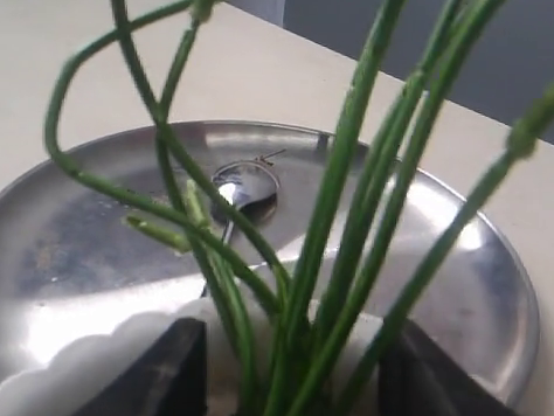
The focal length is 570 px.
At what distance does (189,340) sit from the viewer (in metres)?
0.103

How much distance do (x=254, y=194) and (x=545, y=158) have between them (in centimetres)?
23.2

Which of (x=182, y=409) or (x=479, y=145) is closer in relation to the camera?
(x=182, y=409)

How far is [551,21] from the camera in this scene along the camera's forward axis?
2.016 feet

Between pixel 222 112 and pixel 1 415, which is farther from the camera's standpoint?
pixel 222 112

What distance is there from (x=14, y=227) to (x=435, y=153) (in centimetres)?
27.6

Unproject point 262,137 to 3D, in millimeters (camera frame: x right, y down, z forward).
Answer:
(-10, -46, 378)

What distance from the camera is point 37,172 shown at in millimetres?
309

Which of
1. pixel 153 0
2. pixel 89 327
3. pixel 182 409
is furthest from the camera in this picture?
pixel 153 0

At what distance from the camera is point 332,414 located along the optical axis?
11.2cm

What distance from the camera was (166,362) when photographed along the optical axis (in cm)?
9.5

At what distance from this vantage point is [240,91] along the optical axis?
47.3cm

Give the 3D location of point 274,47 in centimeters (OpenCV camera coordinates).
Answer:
(-0.3, -16.0, 57.4)

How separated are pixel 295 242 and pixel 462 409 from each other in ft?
0.728

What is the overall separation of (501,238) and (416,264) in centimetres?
4.7

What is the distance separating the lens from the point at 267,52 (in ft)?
1.835

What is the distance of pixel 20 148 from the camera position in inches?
14.10

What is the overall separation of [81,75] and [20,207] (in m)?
0.206

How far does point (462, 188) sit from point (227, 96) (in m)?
0.199

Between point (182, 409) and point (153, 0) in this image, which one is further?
point (153, 0)

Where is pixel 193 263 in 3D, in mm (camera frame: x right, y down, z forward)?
(-40, 27, 281)

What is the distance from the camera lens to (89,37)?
53.3 cm

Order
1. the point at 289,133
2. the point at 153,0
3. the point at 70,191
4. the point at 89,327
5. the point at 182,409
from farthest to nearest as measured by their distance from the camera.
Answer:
1. the point at 153,0
2. the point at 289,133
3. the point at 70,191
4. the point at 89,327
5. the point at 182,409
